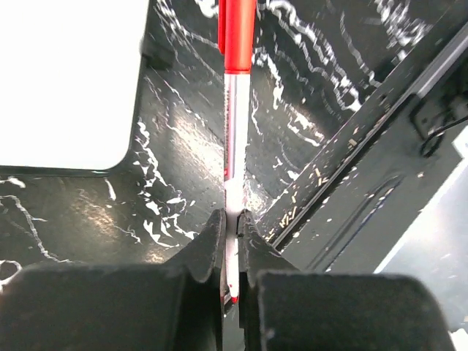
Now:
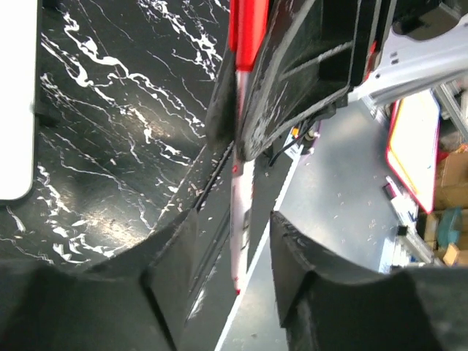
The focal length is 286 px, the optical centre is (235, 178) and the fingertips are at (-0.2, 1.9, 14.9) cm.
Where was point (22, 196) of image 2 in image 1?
[117, 164]
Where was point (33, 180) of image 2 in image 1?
[129, 145]
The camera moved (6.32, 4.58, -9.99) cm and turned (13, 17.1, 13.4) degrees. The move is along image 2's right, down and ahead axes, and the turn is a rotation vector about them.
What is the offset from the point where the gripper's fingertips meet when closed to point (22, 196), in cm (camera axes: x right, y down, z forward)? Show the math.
Match in image 1: (117, 164)
Lens distortion: small
Corrected for the turn = (117, 164) rotated by (-13, -17.1, -13.4) degrees = (2, 279)
Parallax in y = 279 - 196 = 83 px
Pixels from centre = 279 - 178 = 101 px
Depth = (focal length * move down - pixels from centre * move ahead) / parallax = (286 * 4.58 - 101 * (-9.99)) / 83 = (1309.88 - (-1008.99)) / 83 = 2318.87 / 83 = 27.9 cm
Right of the camera ~ -21.0 cm
Down from the camera ~ 1.8 cm
From the fingertips = (right, down, depth) - fingertips = (-21.0, 1.8, 27.9) - (-0.2, 1.9, 14.9) = (-20.8, -0.1, 13.0) cm
Would closing now pinch that exact spot? no
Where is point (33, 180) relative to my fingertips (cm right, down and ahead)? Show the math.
Match in image 1: (129, 145)
Lens distortion: small
Corrected for the turn = (129, 145) rotated by (-13, -17.1, -13.4) degrees = (17, 252)
Parallax in y = 252 - 180 = 72 px
Pixels from centre = 252 - 178 = 74 px
Depth = (focal length * move down - pixels from centre * move ahead) / parallax = (286 * 4.58 - 74 * (-9.99)) / 72 = (1309.88 - (-739.26)) / 72 = 2049.14 / 72 = 28.5 cm
Right of the camera ~ -20.4 cm
Down from the camera ~ 0.2 cm
From the fingertips = (right, down, depth) - fingertips = (-20.4, 0.2, 28.5) - (-0.2, 1.9, 14.9) = (-20.2, -1.7, 13.6) cm
Would closing now pinch that exact spot? no
